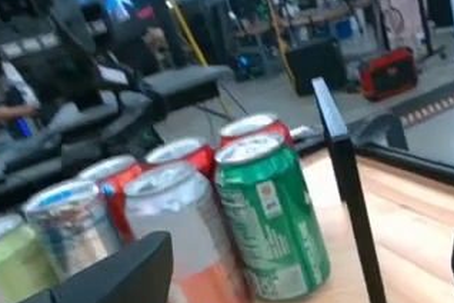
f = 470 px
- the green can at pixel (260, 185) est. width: 62 millimetres
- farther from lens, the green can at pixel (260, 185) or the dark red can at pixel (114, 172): The dark red can
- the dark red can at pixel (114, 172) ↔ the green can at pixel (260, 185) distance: 143 millimetres
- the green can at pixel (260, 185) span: 127 millimetres
